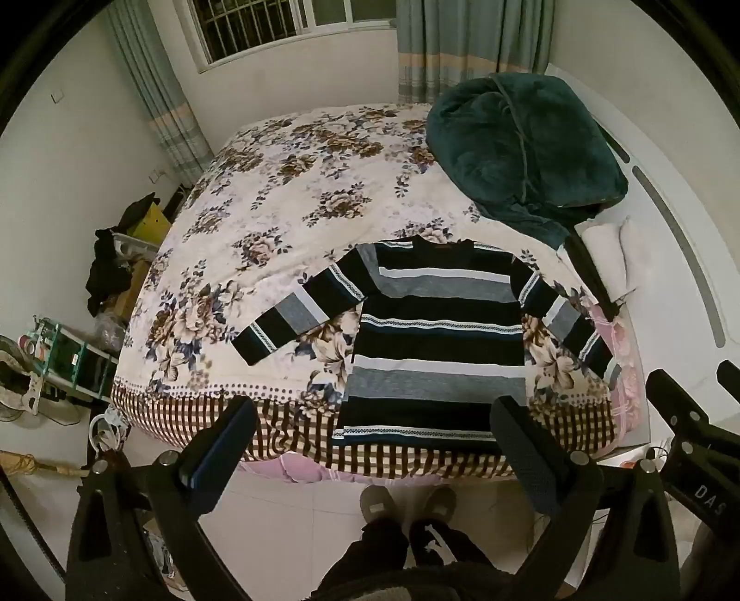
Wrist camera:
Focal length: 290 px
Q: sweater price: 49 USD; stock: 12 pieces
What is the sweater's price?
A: 49 USD
Q: Calculate the distance from the bed at x=287, y=194 to the point at x=142, y=301. Round it.
A: 0.72m
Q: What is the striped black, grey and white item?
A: a long-sleeved sweater
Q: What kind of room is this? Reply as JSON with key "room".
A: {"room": "bedroom"}
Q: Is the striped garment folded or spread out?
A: spread out flat
